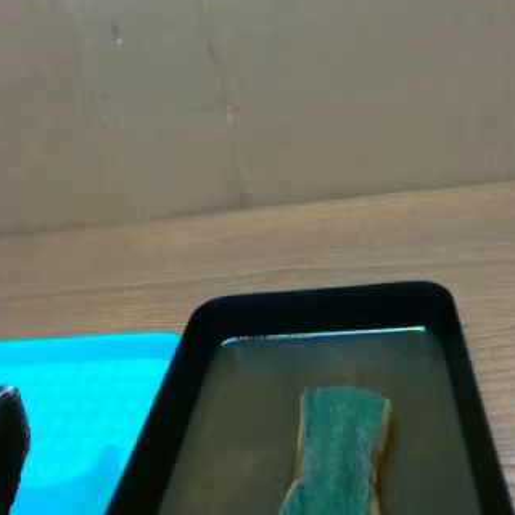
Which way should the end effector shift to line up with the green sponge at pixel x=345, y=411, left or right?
Right, that's it.
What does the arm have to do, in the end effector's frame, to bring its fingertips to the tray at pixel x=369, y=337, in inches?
Using the gripper's own axes, the move from the fingertips to the tray at pixel x=369, y=337 is 2.7 inches to the right, 6.6 inches down and 9.7 inches forward.
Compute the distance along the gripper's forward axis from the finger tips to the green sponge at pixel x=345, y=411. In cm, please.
Estimated 15.0 centimeters.
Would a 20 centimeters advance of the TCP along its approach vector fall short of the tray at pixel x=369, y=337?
Yes
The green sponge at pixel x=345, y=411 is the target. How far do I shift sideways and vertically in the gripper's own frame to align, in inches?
It's 1.5 inches to the right and 5.7 inches down in the gripper's frame.
